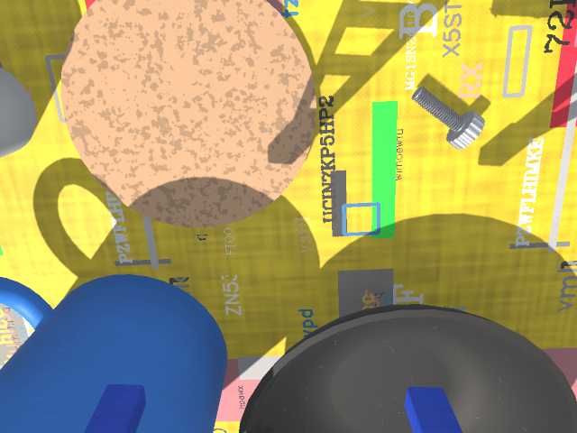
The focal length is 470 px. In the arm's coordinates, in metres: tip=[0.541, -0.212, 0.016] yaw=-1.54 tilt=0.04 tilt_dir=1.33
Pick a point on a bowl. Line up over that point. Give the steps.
Bowl: pixel (401, 357)
Where the gripper would land: (285, 252)
Offset right in the picture ≈ 0.055 m
Offset up in the picture ≈ -0.051 m
Picture right, in the arm's axes = (cos(yaw), sin(yaw)) = (cos(-1.54), sin(-1.54)) = (0.031, -1.000)
Picture up, in the arm's axes = (-sin(yaw), cos(yaw)) = (1.000, 0.031)
Move = offset right · picture right + offset up · picture up = 0.055 · (0.031, -1.000) + (-0.051) · (1.000, 0.031) = (-0.049, -0.057) m
New position = tip + move = (0.541, -0.212) + (-0.049, -0.057) = (0.492, -0.269) m
Length of the move = √((-0.049)² + (-0.057)²) = 0.075 m
Lined up already (within 0.02 m)? 0.075 ≥ 0.02, so no
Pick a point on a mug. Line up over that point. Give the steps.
Mug: pixel (113, 350)
Where the gripper would land: (285, 252)
Offset right in the picture ≈ -0.058 m
Offset up in the picture ≈ -0.015 m
Picture right, in the arm's axes = (cos(yaw), sin(yaw)) = (cos(-1.54), sin(-1.54)) = (0.031, -1.000)
Picture up, in the arm's axes = (-sin(yaw), cos(yaw)) = (1.000, 0.031)
Move = offset right · picture right + offset up · picture up = -0.058 · (0.031, -1.000) + (-0.015) · (1.000, 0.031) = (-0.017, 0.058) m
New position = tip + move = (0.541, -0.212) + (-0.017, 0.058) = (0.524, -0.154) m
Length of the move = √((-0.017)² + 0.058²) = 0.060 m
Lined up already (within 0.02 m)? 0.060 ≥ 0.02, so no
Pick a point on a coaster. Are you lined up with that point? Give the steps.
Coaster: pixel (189, 105)
Where the gripper would land: (285, 252)
Offset right in the picture ≈ -0.038 m
Offset up in the picture ≈ 0.062 m
Picture right, in the arm's axes = (cos(yaw), sin(yaw)) = (cos(-1.54), sin(-1.54)) = (0.031, -1.000)
Picture up, in the arm's axes = (-sin(yaw), cos(yaw)) = (1.000, 0.031)
Move = offset right · picture right + offset up · picture up = -0.038 · (0.031, -1.000) + 0.062 · (1.000, 0.031) = (0.061, 0.040) m
New position = tip + move = (0.541, -0.212) + (0.061, 0.040) = (0.602, -0.172) m
Length of the move = √(0.061² + 0.040²) = 0.073 m
Lined up (within 0.02 m)? 0.073 ≥ 0.02, so no
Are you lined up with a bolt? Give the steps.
Bolt: pixel (457, 124)
Where the gripper would land: (285, 252)
Offset right in the picture ≈ 0.063 m
Offset up in the picture ≈ 0.059 m
Picture right, in the arm's axes = (cos(yaw), sin(yaw)) = (cos(-1.54), sin(-1.54)) = (0.031, -1.000)
Picture up, in the arm's axes = (-sin(yaw), cos(yaw)) = (1.000, 0.031)
Move = offset right · picture right + offset up · picture up = 0.063 · (0.031, -1.000) + 0.059 · (1.000, 0.031) = (0.061, -0.061) m
New position = tip + move = (0.541, -0.212) + (0.061, -0.061) = (0.602, -0.273) m
Length of the move = √(0.061² + (-0.061)²) = 0.086 m
Lined up (within 0.02 m)? 0.086 ≥ 0.02, so no
